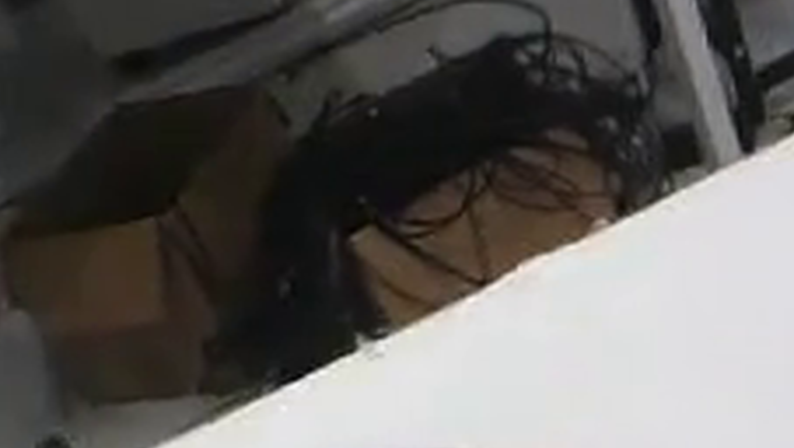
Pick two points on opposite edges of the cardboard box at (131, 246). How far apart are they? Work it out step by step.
Actual span ≈ 41.3 cm
Opposite edges: (70, 389), (196, 97)
Span in the image = √((196 - 70)² + (389 - 97)²) = 318 px
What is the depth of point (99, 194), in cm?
218.5
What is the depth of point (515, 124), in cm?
201.5
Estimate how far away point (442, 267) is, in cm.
188.6
